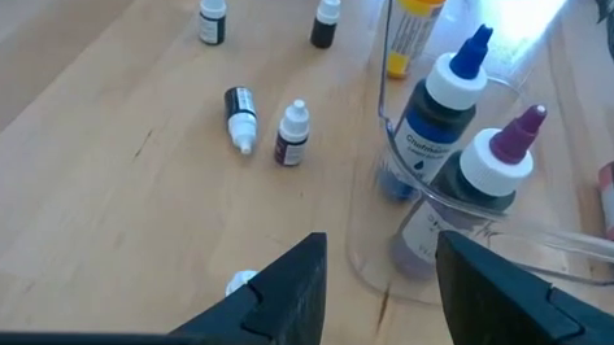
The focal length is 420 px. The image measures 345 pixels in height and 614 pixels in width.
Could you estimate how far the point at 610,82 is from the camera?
416 mm

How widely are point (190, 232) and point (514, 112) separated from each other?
285 millimetres

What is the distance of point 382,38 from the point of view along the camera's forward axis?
383 millimetres

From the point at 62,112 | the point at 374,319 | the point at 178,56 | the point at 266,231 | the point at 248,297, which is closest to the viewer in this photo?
the point at 248,297

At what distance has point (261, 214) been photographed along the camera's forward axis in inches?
9.80

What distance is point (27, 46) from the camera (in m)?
0.296

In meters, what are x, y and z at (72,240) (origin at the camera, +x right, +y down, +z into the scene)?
(-0.120, 0.035, 0.220)

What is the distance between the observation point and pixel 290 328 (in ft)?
0.219

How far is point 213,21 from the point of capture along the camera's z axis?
31.7 cm

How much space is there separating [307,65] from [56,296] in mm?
231

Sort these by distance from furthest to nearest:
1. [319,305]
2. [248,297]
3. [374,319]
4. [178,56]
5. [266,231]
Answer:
[178,56] → [266,231] → [374,319] → [319,305] → [248,297]

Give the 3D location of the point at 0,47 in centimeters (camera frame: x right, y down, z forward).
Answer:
(-20.4, -8.4, 29.1)

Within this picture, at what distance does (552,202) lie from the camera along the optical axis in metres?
0.297

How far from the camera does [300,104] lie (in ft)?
0.803

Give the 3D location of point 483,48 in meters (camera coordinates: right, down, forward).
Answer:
(0.082, -0.058, 0.190)

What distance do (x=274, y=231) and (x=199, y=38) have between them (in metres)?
0.179

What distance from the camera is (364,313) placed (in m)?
0.224

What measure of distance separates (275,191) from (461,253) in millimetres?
182

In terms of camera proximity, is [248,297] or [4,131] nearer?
[248,297]

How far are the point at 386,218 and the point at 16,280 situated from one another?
19.7 centimetres

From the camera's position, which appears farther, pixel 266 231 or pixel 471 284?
pixel 266 231

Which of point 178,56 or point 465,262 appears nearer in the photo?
point 465,262

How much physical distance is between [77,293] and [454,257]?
0.615ft
